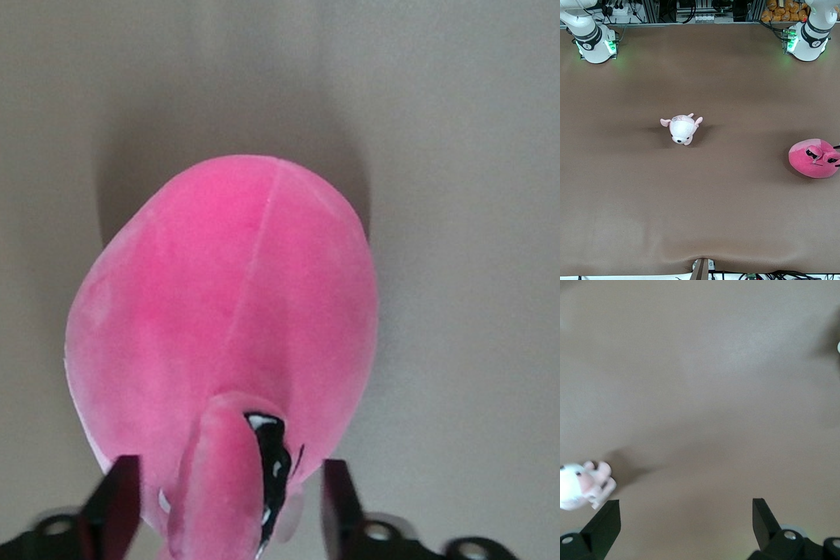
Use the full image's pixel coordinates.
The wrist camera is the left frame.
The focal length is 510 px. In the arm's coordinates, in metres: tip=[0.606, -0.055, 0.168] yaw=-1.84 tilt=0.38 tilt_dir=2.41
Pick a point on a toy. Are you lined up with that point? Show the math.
Toy: pixel (219, 320)
Where the gripper would land: (229, 504)
Error right in the image: about -0.011 m
Error up in the image: about 0.048 m
Image right, in the arm's axes = (cos(yaw), sin(yaw)) = (cos(-1.84), sin(-1.84)) = (-0.266, -0.964)
Image up, in the arm's axes = (-sin(yaw), cos(yaw)) = (0.964, -0.266)
Move = error right * image right + error up * image up = -0.011 * (-0.266, -0.964) + 0.048 * (0.964, -0.266) = (0.049, -0.002) m
New position = tip + move = (0.606, -0.055) + (0.049, -0.002) = (0.655, -0.057) m
Distance to move = sqrt(0.049^2 + (-0.002)^2) = 0.049 m
Lined up (within 0.02 m)? 0.049 >= 0.02, so no
